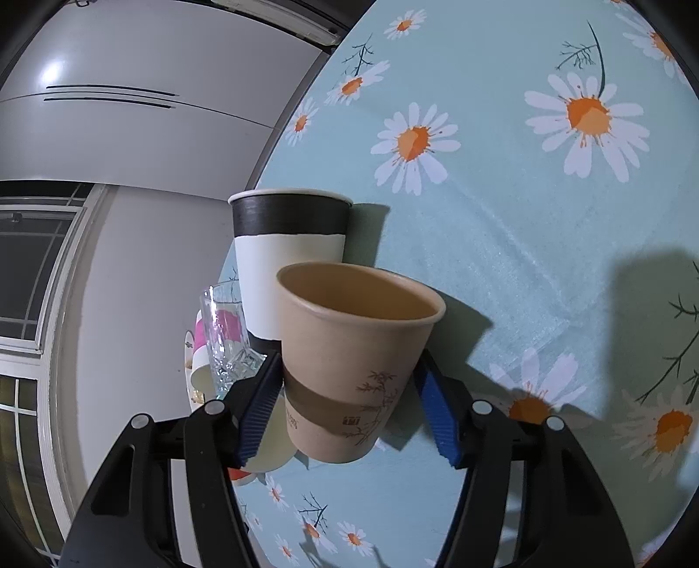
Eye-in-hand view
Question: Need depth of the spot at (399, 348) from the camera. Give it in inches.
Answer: Close to 3.4 in.

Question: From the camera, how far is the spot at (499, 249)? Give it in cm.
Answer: Estimated at 10.0 cm.

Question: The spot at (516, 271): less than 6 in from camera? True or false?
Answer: true

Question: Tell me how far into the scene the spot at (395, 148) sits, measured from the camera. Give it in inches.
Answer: Somewhere near 5.6 in.

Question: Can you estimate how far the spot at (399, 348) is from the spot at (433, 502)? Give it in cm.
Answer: I get 10.7 cm.

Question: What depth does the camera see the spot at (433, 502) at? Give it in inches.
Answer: Somewhere near 4.3 in.

